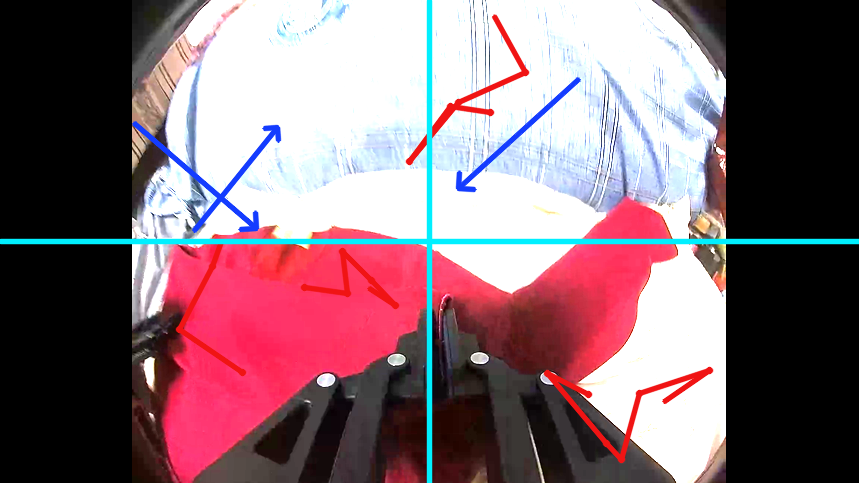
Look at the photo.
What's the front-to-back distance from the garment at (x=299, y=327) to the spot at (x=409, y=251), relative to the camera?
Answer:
Approx. 1.9 inches
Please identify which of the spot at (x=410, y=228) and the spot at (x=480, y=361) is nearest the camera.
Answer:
The spot at (x=480, y=361)
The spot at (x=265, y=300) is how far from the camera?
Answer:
Approx. 6.3 inches
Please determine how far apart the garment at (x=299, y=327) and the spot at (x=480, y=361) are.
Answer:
Approx. 5.4 inches
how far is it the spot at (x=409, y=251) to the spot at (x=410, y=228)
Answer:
Approx. 1.5 inches
